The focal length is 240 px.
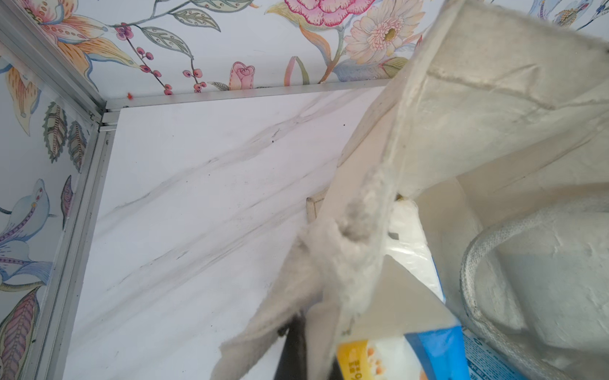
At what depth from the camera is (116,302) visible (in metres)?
0.315

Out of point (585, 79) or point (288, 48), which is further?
point (288, 48)

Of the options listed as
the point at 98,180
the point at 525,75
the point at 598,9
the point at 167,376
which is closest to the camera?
the point at 525,75

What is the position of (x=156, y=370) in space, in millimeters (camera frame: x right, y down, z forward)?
(-170, 195, 288)

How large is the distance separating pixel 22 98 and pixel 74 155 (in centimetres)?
10.4

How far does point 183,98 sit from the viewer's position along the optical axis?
0.466 metres

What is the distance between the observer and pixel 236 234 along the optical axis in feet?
1.157

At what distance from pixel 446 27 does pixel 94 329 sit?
431 mm

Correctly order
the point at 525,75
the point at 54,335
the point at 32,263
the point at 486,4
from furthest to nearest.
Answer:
the point at 32,263 → the point at 54,335 → the point at 525,75 → the point at 486,4

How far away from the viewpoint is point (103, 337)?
0.300 meters

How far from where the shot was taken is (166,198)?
373 mm

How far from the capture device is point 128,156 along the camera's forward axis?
0.401 metres

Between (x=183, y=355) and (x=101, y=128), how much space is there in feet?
1.288

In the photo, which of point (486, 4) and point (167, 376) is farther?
point (167, 376)

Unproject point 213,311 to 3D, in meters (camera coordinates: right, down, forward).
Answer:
(-0.115, 0.143, 0.313)

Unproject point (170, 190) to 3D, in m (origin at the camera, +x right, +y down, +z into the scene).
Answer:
(-0.203, 0.001, 0.377)

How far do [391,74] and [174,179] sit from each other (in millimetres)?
451

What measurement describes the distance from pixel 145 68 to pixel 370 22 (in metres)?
0.395

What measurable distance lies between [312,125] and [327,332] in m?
0.386

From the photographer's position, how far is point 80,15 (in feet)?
1.140

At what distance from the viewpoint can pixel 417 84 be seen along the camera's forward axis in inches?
3.35

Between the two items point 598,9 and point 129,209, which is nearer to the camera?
point 129,209

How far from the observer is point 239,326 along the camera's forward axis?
1.009ft
